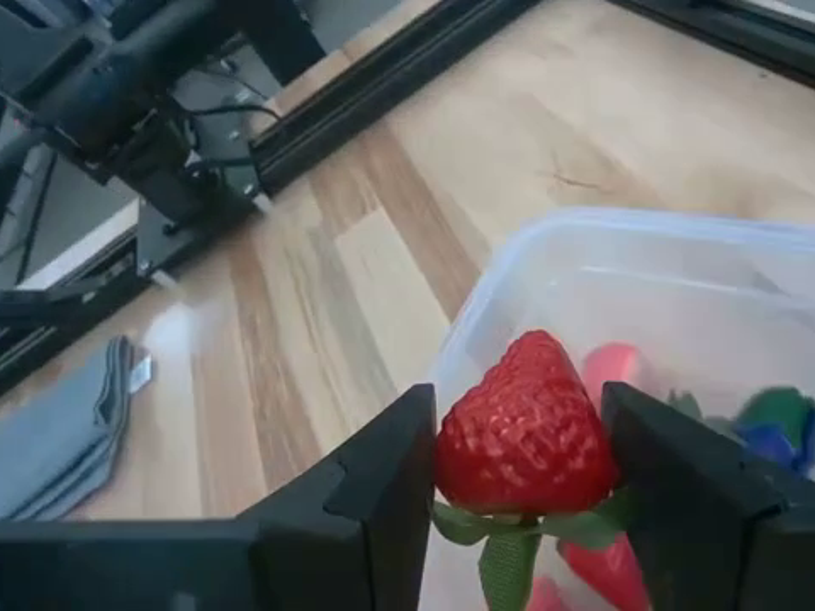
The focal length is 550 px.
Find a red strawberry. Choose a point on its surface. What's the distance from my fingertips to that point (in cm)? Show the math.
Where the fingertips would meet: pixel (520, 402), depth: about 10.9 cm
Red strawberry: pixel (523, 452), depth: about 8.7 cm
Forward = object depth - fingertip depth = 8.7 - 10.9 = -2.2 cm
Right of the fingertips: about -0.2 cm
Down from the fingertips: about 0.4 cm
Total distance = sqrt(forward^2 + right^2 + down^2) = sqrt((-2.2)^2 + (-0.2)^2 + 0.4^2) = 2.2 cm
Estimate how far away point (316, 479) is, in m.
0.067
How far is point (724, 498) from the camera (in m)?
0.063
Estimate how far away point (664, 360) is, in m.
0.242
